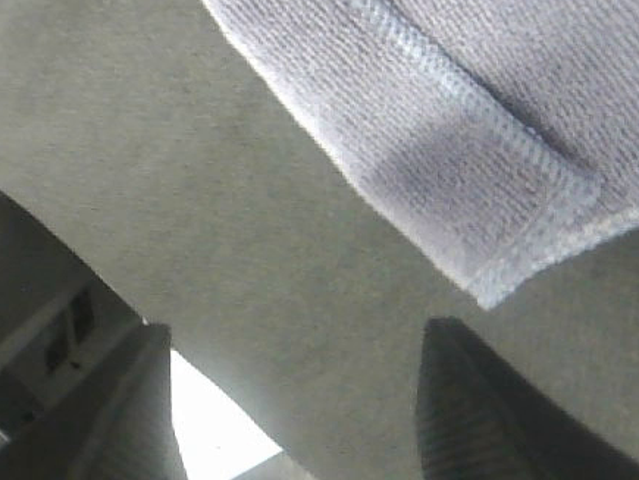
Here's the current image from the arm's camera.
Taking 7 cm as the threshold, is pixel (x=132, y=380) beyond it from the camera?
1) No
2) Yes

2)

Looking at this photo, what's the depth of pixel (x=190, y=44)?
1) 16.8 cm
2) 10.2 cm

1)

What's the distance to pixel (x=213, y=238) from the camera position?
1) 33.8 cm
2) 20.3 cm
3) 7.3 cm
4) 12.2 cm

2)

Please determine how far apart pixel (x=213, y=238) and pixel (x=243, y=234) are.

1.0 cm

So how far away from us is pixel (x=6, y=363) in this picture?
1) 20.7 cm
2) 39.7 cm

2)

